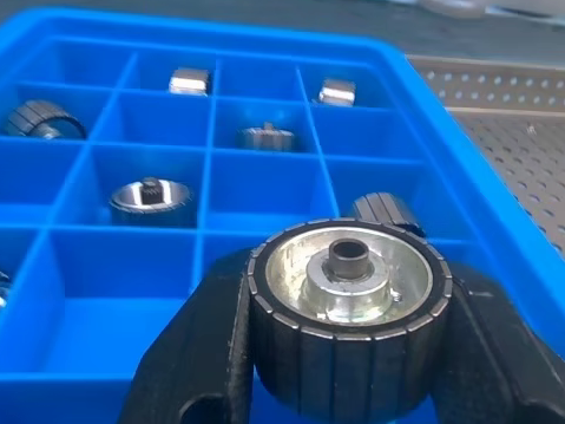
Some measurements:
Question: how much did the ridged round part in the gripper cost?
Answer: i can't tell its price from a photo.

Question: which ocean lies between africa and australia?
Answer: the indian ocean lies between africa and australia.

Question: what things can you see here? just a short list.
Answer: a blue divided tray, several round metal and black parts, black gripper fingers, a perforated metal surface

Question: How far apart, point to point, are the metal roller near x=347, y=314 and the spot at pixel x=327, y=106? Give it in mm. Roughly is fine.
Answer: Around 199 mm

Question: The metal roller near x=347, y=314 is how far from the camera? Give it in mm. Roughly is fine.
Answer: Around 73 mm

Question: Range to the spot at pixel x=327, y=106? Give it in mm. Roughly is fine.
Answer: Around 257 mm

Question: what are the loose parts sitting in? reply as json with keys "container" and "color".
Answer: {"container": "divided tray", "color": "blue"}

